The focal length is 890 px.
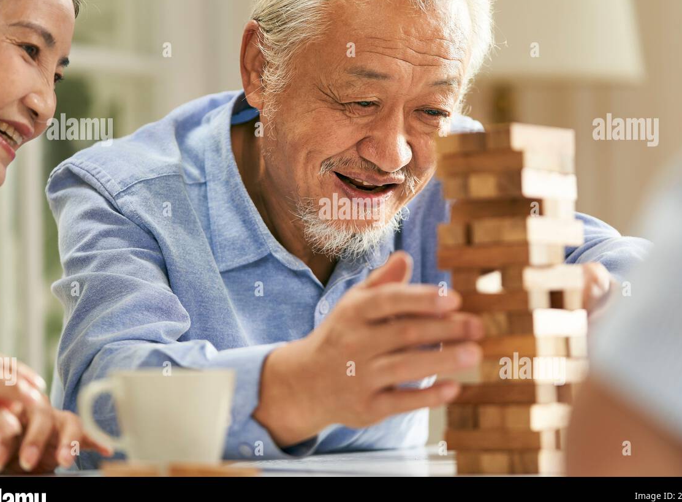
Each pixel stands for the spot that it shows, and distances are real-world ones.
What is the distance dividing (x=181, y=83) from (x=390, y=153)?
1329 millimetres

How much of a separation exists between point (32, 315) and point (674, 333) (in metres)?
1.95

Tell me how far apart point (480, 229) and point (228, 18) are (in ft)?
5.77

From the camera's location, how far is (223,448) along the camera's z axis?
0.64 m

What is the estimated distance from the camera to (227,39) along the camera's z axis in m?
2.23

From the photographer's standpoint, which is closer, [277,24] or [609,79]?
[277,24]

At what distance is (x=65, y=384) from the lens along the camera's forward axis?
2.87 ft

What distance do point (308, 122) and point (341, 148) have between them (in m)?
0.08

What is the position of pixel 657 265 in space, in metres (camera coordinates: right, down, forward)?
(0.10, 0.00, 0.29)

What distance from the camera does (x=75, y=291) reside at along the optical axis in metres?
0.94

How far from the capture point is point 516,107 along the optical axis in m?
2.42

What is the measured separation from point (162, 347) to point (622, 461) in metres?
0.49

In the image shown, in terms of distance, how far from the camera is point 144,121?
2.25 m

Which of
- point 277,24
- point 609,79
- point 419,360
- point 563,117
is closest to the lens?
point 419,360

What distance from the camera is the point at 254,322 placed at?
1089 mm

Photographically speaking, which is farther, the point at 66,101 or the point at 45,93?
the point at 66,101

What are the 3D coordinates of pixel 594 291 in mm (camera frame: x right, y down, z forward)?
(210, 33, 735)

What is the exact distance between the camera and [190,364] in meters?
0.73

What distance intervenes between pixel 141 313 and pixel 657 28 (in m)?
1.86

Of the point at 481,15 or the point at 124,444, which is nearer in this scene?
the point at 124,444

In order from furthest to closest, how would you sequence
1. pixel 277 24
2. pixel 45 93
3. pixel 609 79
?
1. pixel 609 79
2. pixel 277 24
3. pixel 45 93

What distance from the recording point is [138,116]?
7.32 feet

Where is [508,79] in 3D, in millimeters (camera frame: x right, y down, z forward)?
(406, -414, 2144)
